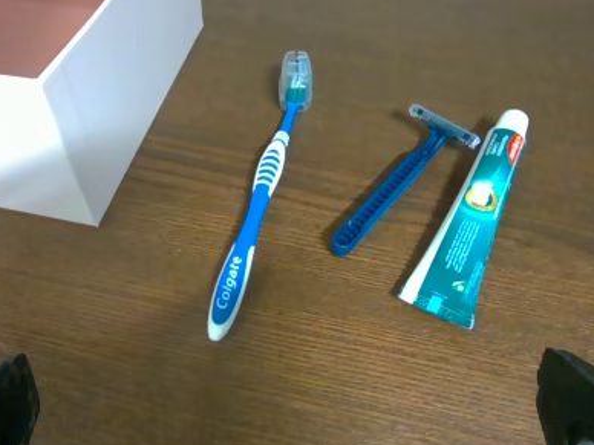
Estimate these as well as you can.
1. What's the camera depth reading for pixel (257, 132)? I need it in centimetres. No need to be exact.
30 centimeters
2. Which has more distance from the camera: pixel (173, 94) or pixel (97, 118)?
pixel (173, 94)
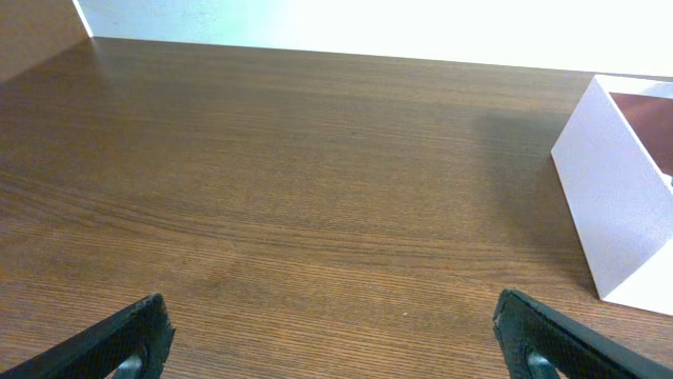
3. What's the camera depth reading for pixel (298, 290)? I need it in centimetres. No need to be exact.
26 centimeters
4. Which has more distance from the camera: pixel (48, 336) or pixel (477, 22)?
pixel (477, 22)
